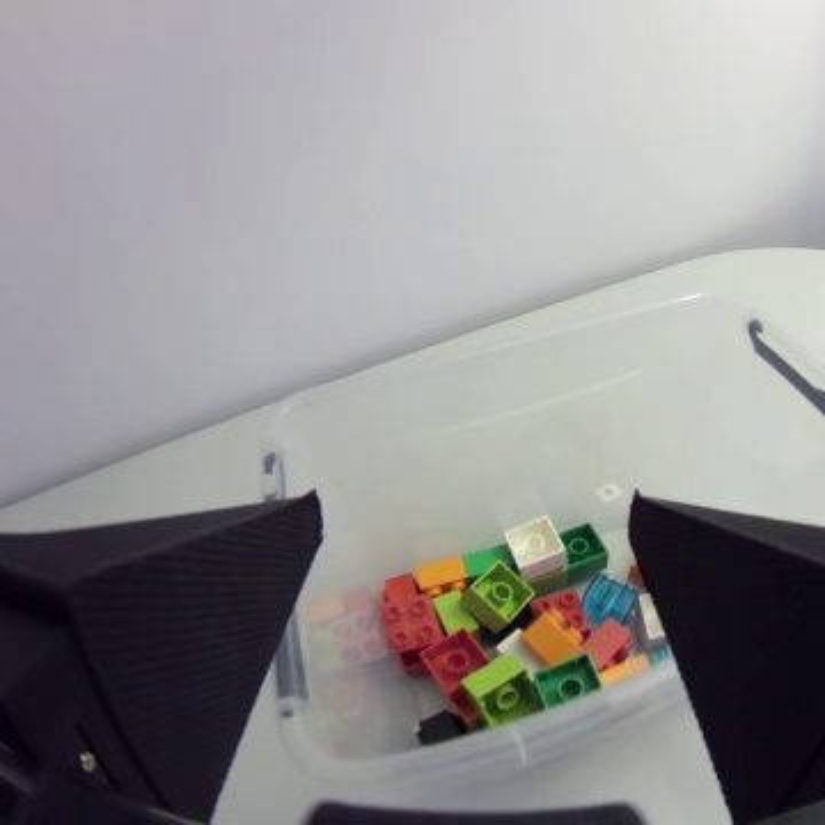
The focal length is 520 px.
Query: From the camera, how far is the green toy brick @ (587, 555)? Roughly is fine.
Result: 34 cm.
